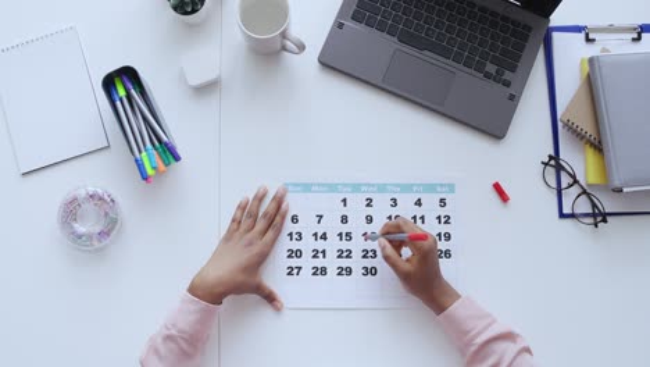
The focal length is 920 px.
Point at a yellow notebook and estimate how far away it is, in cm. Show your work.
Position in the image: (592, 152)
Endpoints: (582, 59), (596, 184)
Size in pixels = sqrt((596 - 582)**2 + (184 - 59)**2) = 126 px
Real size ~ 20.3 cm
Distance = focal length * real size / size in pixels = 920 * 20.3 / 126 = 148.2 cm
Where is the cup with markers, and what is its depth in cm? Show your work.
Position in the image: (140, 123)
Endpoints: (117, 70), (163, 173)
Size in pixels = sqrt((163 - 117)**2 + (173 - 70)**2) = 113 px
Real size ~ 17.7 cm
Distance = focal length * real size / size in pixels = 920 * 17.7 / 113 = 144.1 cm
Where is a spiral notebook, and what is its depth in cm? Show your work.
Position in the image: (582, 116)
Endpoints: (582, 79), (588, 142)
Size in pixels = sqrt((588 - 582)**2 + (142 - 79)**2) = 63 px
Real size ~ 10.1 cm
Distance = focal length * real size / size in pixels = 920 * 10.1 / 63 = 147.5 cm
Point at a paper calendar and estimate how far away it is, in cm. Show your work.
Position in the image: (342, 245)
Endpoints: (270, 271), (457, 207)
Size in pixels = sqrt((457 - 270)**2 + (271 - 207)**2) = 198 px
Real size ~ 31.7 cm
Distance = focal length * real size / size in pixels = 920 * 31.7 / 198 = 147.3 cm
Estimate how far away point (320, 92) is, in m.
1.50
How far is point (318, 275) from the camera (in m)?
1.45
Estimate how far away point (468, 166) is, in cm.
148.8
